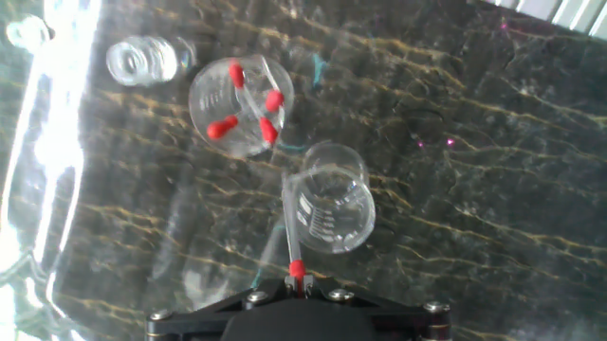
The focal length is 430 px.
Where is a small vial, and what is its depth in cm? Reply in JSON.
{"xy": [136, 60], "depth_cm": 41.3}
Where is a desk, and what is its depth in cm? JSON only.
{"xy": [493, 142], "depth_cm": 46.9}
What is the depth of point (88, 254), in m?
0.565
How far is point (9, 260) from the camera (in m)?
0.579
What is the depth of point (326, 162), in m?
0.494
